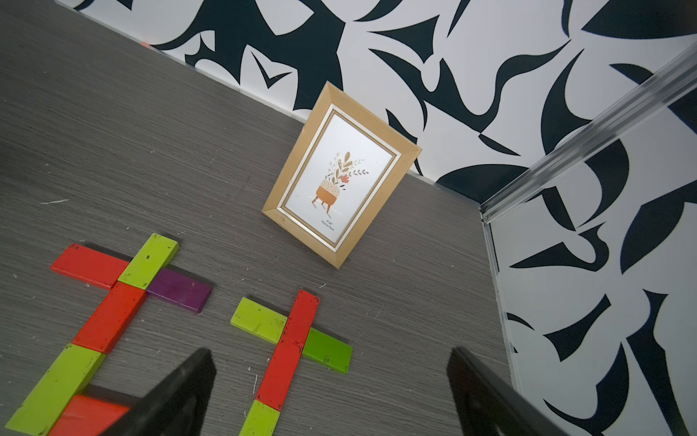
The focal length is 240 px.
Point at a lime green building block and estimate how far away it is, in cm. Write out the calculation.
Pixel: (255, 318)
Endpoints: (235, 309), (282, 331)
Span in the image = √((282 - 235)² + (331 - 309)²) = 52 px
Physical span ≈ 5.9 cm
Depth = focal length · physical span / span in the image = 240 · 5.9 / 52 = 27.2 cm
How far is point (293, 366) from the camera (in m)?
0.273
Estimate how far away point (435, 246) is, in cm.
46.9
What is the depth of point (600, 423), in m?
0.312
